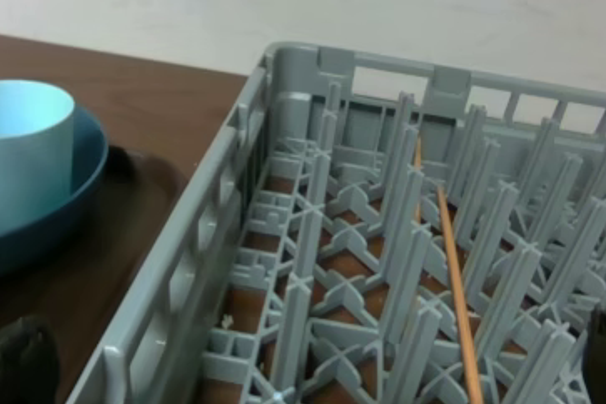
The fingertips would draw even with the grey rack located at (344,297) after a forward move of 0.181 meters.
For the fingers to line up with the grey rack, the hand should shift 0.019 meters right.
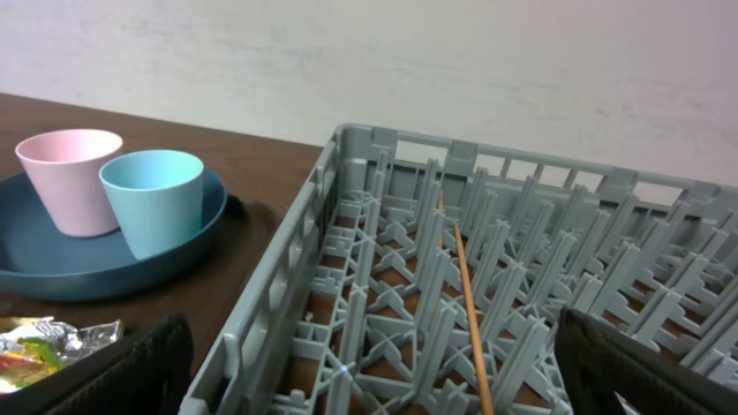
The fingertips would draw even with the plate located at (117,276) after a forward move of 0.147 meters.
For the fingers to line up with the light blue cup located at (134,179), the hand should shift 0.205 meters left.
